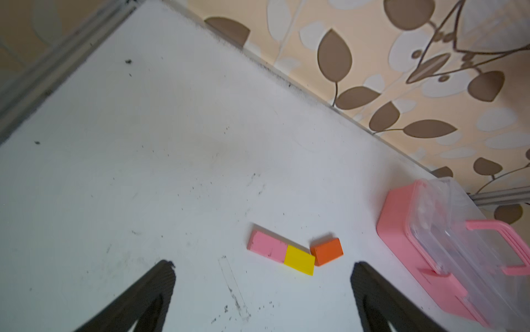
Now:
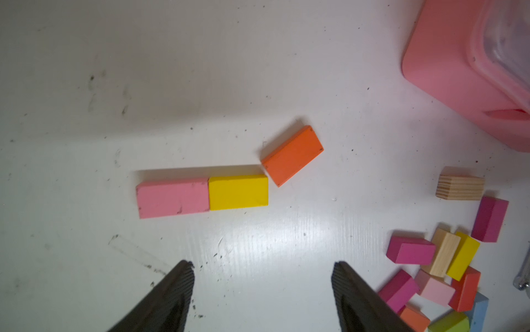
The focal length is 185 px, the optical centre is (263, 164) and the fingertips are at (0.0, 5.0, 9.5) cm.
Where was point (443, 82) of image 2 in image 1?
[396, 243]
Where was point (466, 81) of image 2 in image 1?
[406, 247]
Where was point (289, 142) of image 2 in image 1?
[328, 242]
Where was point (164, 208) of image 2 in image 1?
[262, 249]
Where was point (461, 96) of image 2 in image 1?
[405, 256]
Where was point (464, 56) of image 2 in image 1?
[403, 232]
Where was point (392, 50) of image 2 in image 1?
[371, 220]
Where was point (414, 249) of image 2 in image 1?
out of view
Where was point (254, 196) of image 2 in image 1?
[306, 266]
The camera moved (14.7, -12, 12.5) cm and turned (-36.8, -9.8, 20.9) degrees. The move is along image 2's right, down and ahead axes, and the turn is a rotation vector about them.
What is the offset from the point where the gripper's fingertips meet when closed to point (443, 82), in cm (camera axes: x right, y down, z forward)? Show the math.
In image 1: (396, 243)
Lens distortion: small, but non-square pixels can throw off triangulation
Depth ≈ 18.8 cm
Right of the camera ≈ 18.3 cm
Down from the camera ≈ -7.9 cm
Offset = (right, down, depth) - fingertips = (18.3, -7.9, 18.8) - (0.0, 5.0, 9.5) = (18.3, -12.9, 9.3) cm
Is that point where the fingertips would close? no
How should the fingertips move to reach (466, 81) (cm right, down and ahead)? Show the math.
In image 1: (406, 247)
Lens distortion: small, but non-square pixels can throw off triangulation
Depth ≈ 17.3 cm
Right of the camera ≈ 19.0 cm
Down from the camera ≈ -7.3 cm
Offset = (right, down, depth) - fingertips = (19.0, -7.3, 17.3) - (0.0, 5.0, 9.5) = (19.0, -12.3, 7.8) cm
Is that point where the fingertips would close? no
